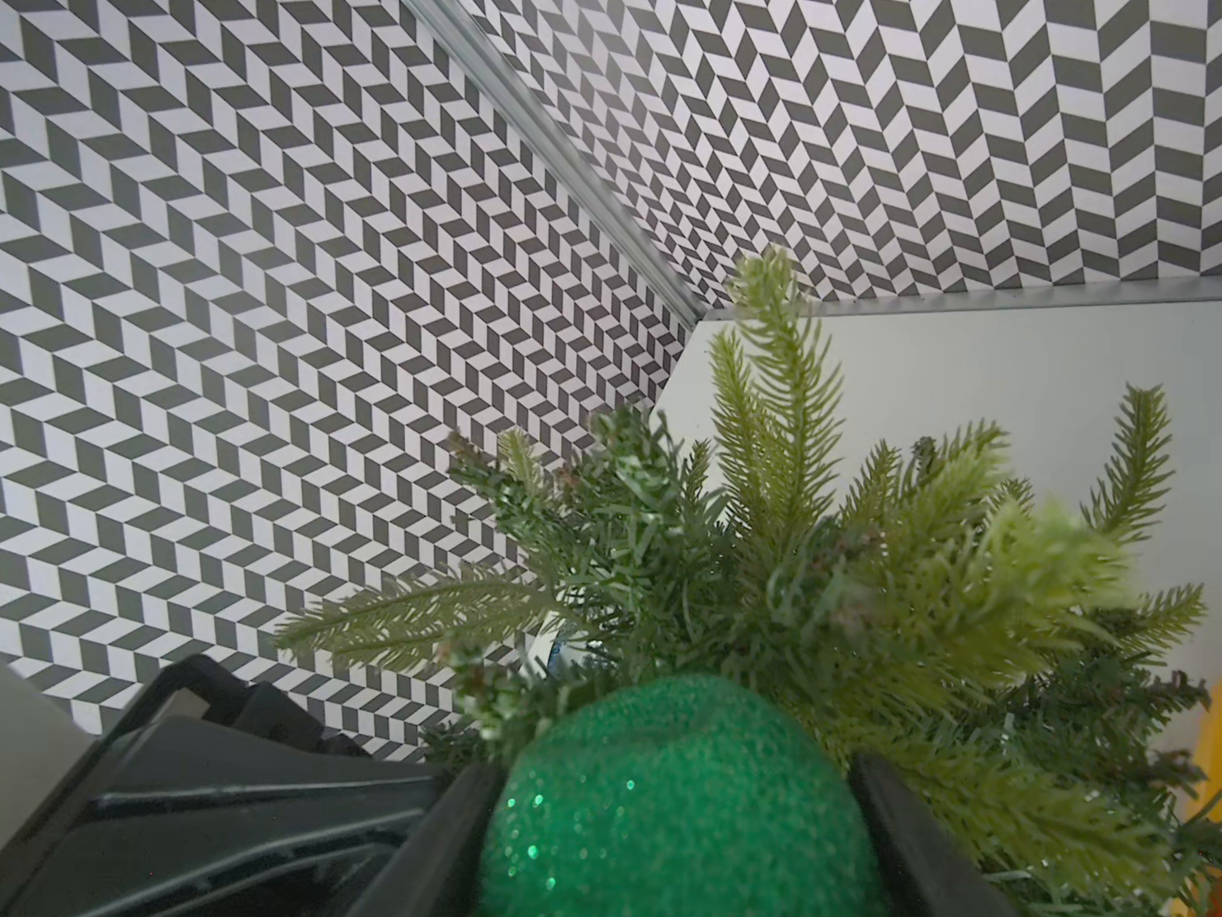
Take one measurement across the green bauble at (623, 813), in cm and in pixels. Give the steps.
Actual size: about 4.9 cm
Edge pixels: (493, 813), (862, 813)
Size in pixels = 862 - 493 = 369 px
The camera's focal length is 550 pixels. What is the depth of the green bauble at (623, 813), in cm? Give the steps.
Depth = focal length * actual size / size in pixels = 550 * 4.9 / 369 = 7.3 cm
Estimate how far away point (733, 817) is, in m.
0.07
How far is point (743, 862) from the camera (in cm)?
6.5
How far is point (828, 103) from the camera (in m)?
0.45
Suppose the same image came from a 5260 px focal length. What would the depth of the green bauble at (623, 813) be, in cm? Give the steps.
Depth = focal length * actual size / size in pixels = 5260 * 4.9 / 369 = 69.8 cm
